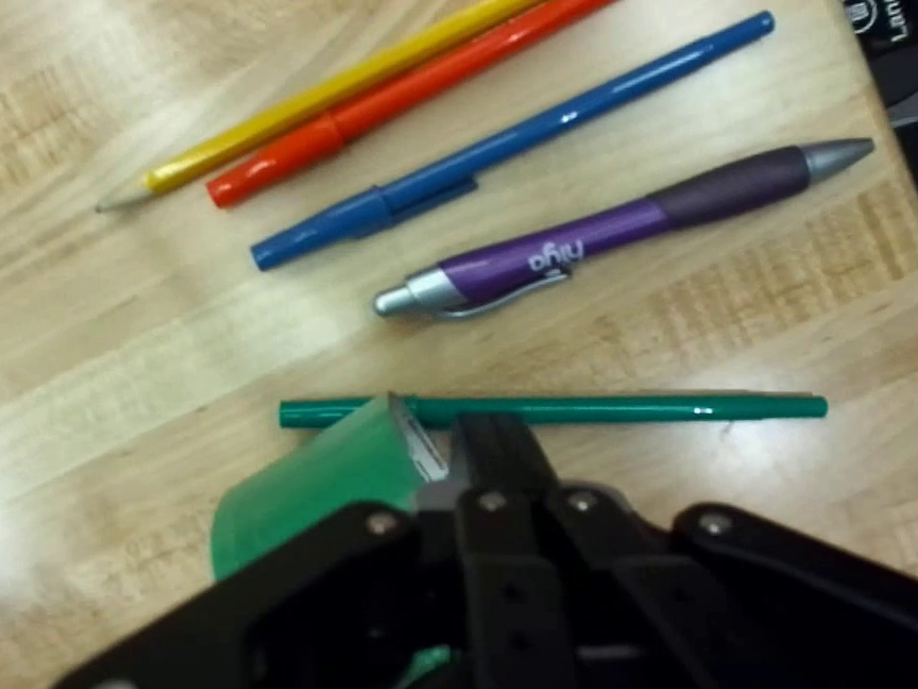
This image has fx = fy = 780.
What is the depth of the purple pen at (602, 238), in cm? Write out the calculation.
Physical size ≈ 13.7 cm
Opposite edges: (378, 314), (873, 148)
Apparent size = √((873 - 378)² + (314 - 148)²) = 522 px
Distance from the camera = focal length × physical size / apparent size = 780 × 13.7 / 522 = 20.5 cm
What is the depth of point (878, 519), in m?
0.230
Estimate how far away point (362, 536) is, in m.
0.114
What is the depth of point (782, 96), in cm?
21.4
